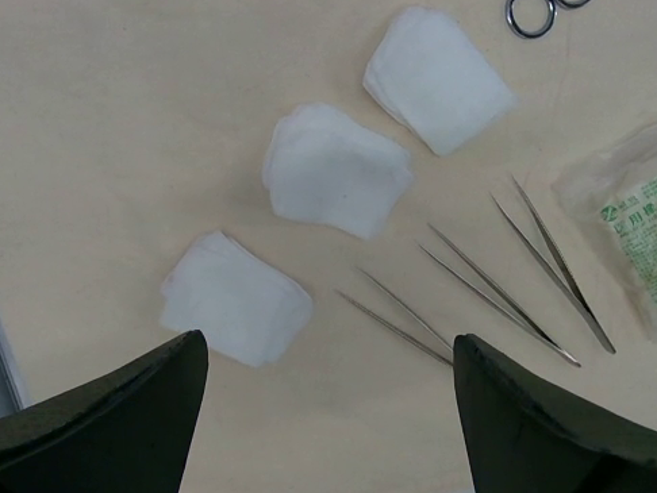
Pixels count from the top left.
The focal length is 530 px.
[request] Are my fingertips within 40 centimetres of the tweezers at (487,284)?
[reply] yep
